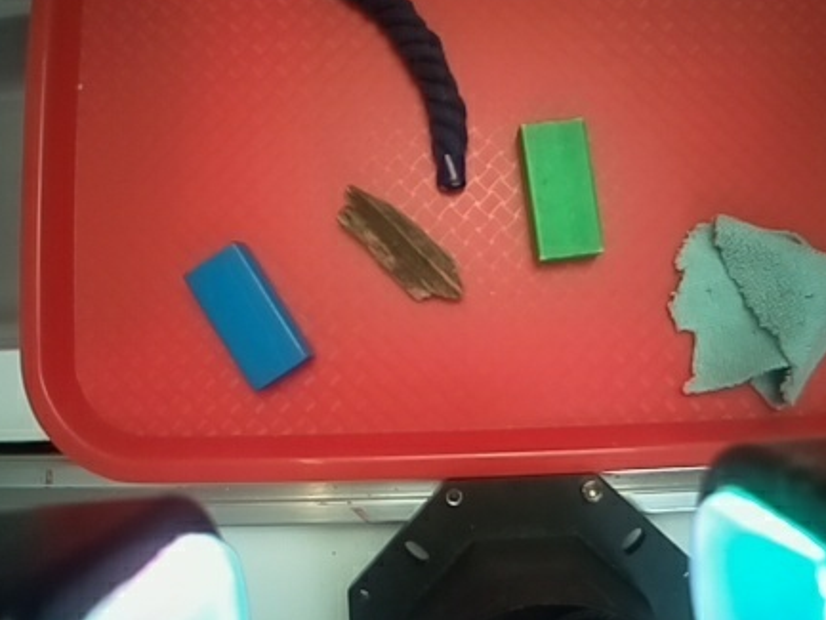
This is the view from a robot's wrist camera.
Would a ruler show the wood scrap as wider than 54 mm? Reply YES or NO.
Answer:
NO
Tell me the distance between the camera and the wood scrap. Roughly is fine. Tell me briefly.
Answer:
The depth is 288 mm.
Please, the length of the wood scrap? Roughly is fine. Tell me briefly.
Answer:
70 mm or so.
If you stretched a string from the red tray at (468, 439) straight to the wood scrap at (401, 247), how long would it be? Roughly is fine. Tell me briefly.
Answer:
About 92 mm apart.
